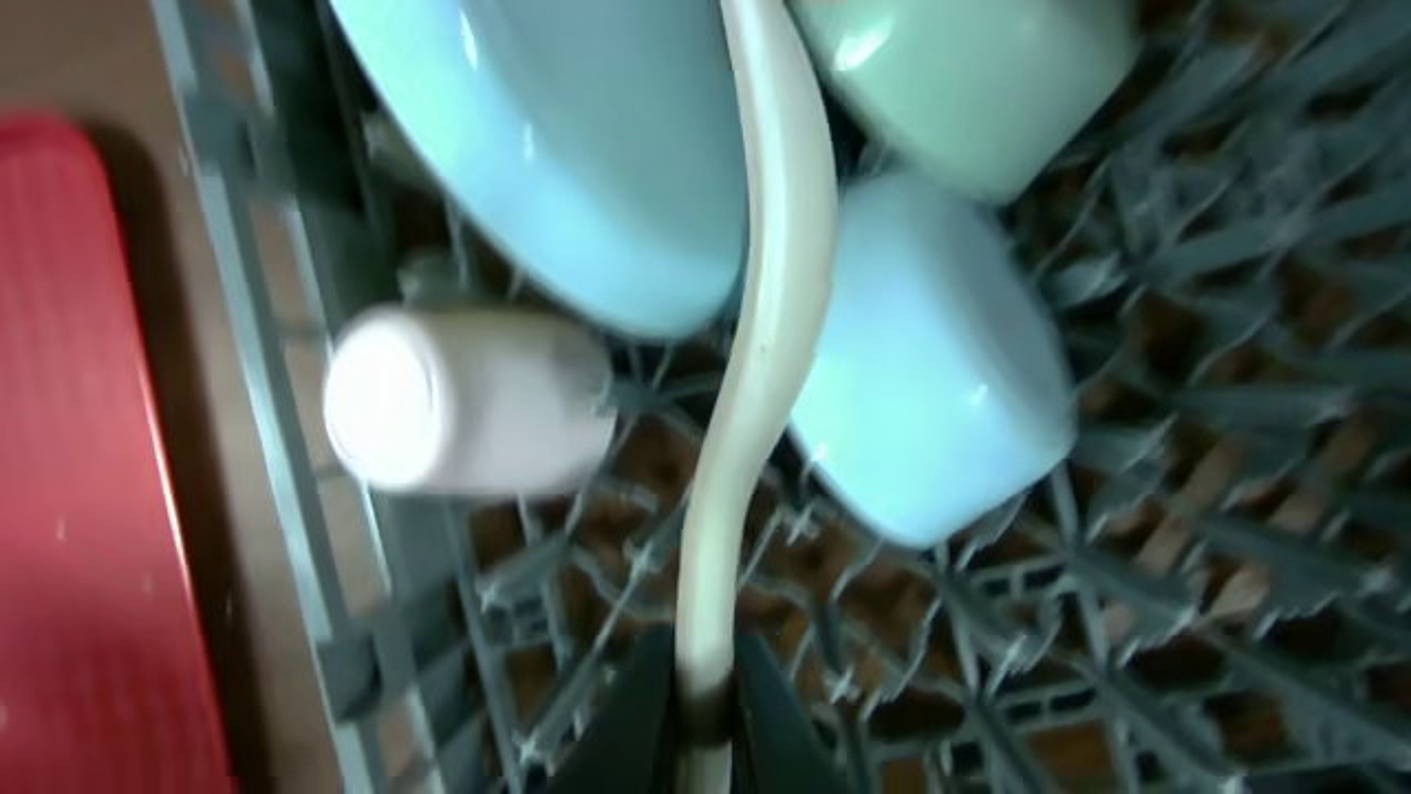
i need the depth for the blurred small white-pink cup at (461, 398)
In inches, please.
8.6 in.
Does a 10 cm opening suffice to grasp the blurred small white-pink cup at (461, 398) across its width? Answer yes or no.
Yes.
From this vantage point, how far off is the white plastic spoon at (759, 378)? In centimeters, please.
8.0 cm.
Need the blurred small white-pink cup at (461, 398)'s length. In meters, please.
0.101 m.
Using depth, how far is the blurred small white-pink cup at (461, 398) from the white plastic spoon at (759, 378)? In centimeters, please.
16.0 cm.
